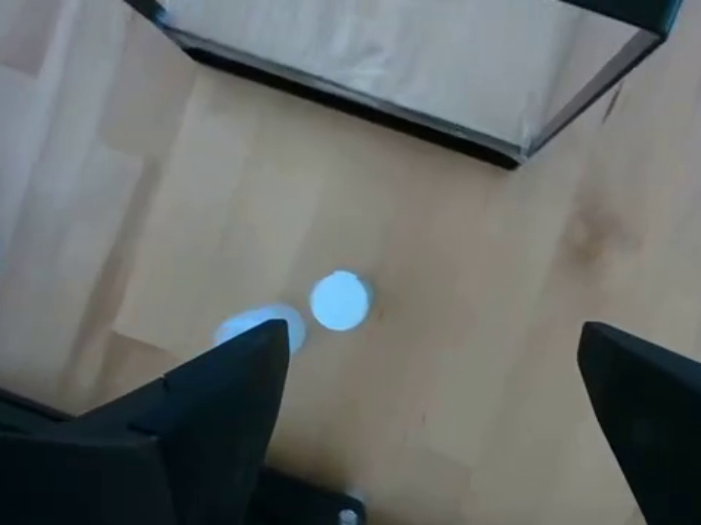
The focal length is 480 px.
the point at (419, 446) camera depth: 28.2 cm
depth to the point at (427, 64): 23.5 cm
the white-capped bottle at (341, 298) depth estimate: 22.4 cm
